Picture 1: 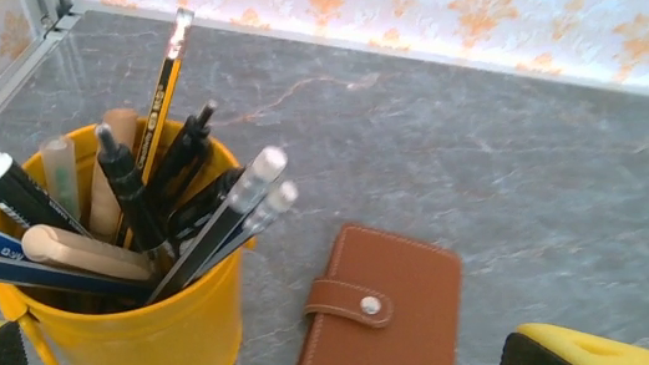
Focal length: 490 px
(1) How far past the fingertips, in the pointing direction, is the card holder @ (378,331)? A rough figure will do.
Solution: Around 5 inches
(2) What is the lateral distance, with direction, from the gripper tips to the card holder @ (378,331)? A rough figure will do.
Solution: 2 inches right
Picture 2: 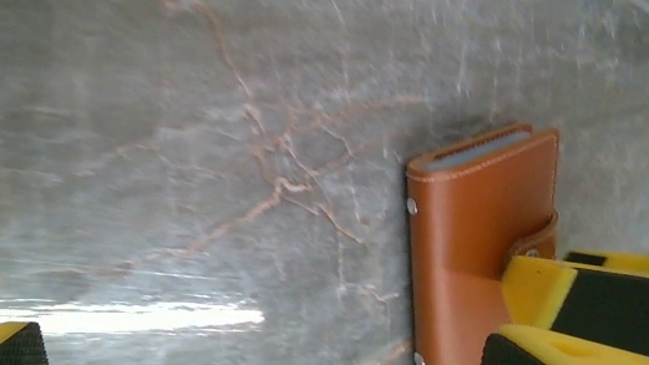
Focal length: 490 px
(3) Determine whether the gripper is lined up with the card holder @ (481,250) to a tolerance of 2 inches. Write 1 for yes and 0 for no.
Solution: 0
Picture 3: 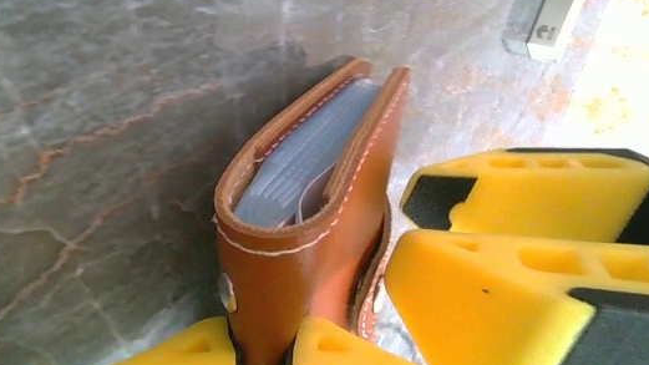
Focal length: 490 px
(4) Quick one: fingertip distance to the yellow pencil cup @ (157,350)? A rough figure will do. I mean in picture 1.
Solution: Around 4 inches
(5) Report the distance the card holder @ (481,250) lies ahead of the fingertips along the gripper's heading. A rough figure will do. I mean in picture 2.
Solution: Around 4 inches
